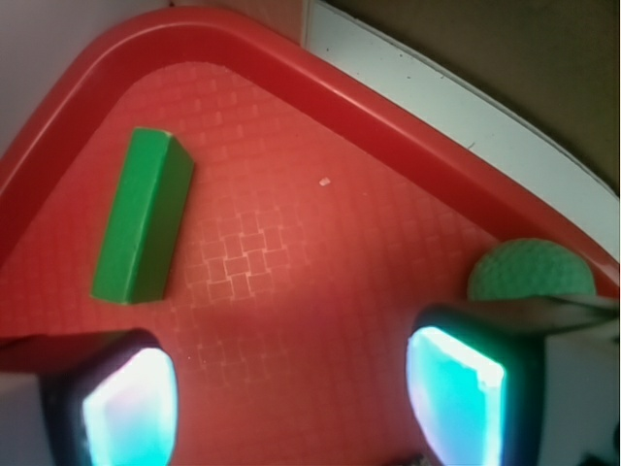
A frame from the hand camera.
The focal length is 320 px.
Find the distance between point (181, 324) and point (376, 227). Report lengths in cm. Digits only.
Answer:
8.8
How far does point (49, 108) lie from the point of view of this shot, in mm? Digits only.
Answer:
123
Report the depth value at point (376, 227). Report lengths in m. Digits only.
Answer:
0.132
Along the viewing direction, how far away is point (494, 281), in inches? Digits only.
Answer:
4.2
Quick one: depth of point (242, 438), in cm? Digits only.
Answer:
12.1
